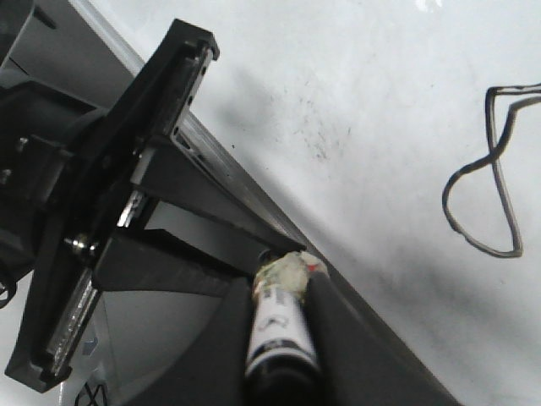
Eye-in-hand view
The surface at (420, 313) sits 22cm from the camera.
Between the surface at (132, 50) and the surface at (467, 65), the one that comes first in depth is the surface at (467, 65).
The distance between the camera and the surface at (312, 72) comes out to 24cm.
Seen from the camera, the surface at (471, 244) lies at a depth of 19cm.
